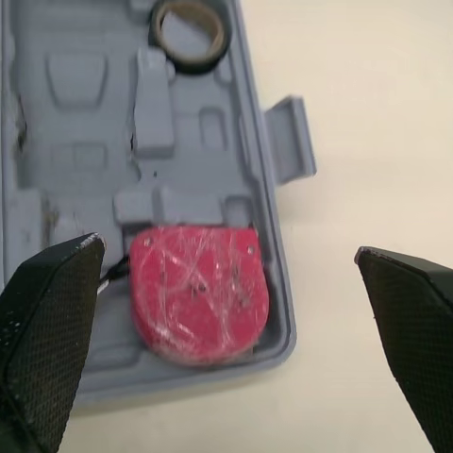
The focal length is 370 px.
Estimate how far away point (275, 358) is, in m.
0.158
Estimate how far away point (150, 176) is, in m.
0.171
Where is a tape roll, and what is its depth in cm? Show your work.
Pixel: (209, 14)
Opposite edges: (149, 37), (230, 37)
Size in pixels = 230 − 149 = 81 px
Physical size ≈ 4.3 cm
Distance = focal length × physical size / size in pixels = 370 × 4.3 / 81 = 19.6 cm
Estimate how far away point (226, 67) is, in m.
0.190
